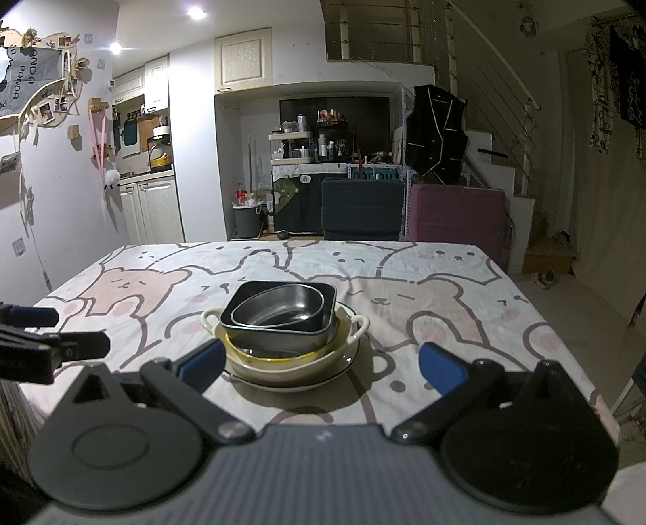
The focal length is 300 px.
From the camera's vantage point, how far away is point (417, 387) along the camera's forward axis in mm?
353

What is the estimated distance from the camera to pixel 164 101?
204.3cm

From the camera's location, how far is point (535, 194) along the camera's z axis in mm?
2237

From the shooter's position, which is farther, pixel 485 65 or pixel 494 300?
pixel 485 65

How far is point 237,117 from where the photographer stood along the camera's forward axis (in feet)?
7.968

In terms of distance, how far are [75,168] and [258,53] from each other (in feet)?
5.312

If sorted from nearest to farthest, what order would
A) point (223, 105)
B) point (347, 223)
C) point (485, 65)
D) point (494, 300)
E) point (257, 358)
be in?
point (257, 358) < point (494, 300) < point (347, 223) < point (485, 65) < point (223, 105)

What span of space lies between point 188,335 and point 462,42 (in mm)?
2583

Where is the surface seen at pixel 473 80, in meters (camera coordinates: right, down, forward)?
(1.147, -1.476, 1.717)

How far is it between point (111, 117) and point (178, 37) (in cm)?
123.6

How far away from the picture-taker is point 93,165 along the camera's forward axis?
1028 millimetres

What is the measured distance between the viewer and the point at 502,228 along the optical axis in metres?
2.033

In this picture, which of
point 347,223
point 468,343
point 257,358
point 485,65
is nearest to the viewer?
point 257,358

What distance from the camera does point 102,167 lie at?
42.13 inches

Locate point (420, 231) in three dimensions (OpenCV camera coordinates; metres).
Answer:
(0.677, -0.299, 1.999)

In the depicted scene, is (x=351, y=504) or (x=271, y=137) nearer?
(x=351, y=504)

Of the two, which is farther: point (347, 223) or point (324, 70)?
point (324, 70)

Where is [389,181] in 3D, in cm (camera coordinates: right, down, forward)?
(30.9, -43.2, 133.5)

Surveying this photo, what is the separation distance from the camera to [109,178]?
3.648 feet

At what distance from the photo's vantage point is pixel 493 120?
184.1cm

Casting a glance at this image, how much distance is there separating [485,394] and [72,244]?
143.6 centimetres

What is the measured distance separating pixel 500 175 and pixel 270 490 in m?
2.554

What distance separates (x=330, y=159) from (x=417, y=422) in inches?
93.78
